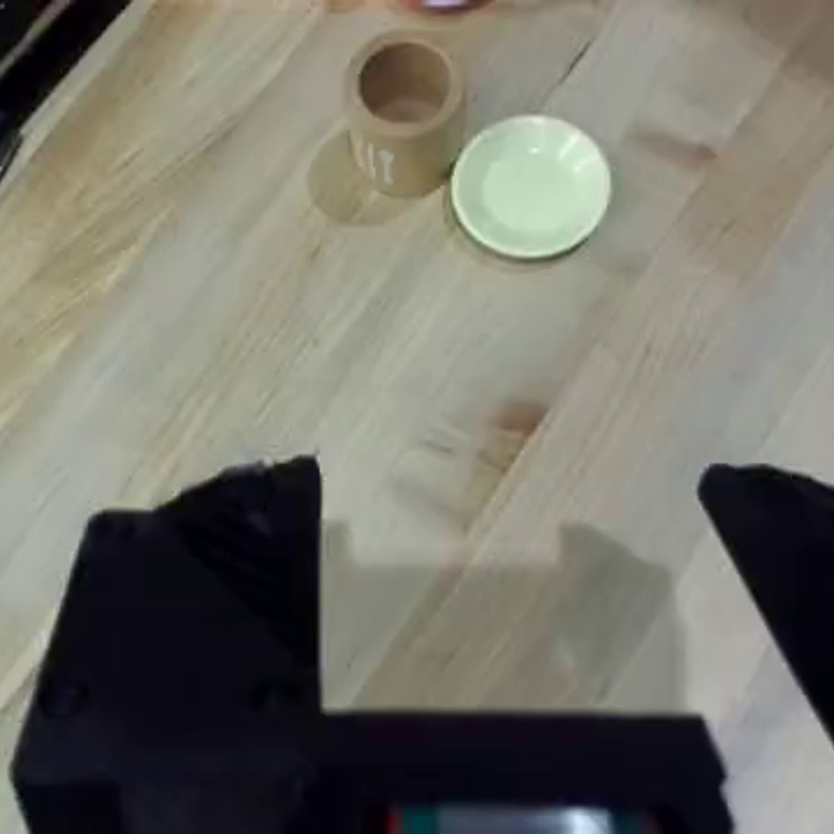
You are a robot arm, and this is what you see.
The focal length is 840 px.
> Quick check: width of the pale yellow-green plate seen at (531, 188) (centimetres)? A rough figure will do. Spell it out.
eight centimetres
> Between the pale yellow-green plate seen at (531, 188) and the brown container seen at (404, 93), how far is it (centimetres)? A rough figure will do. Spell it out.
eight centimetres
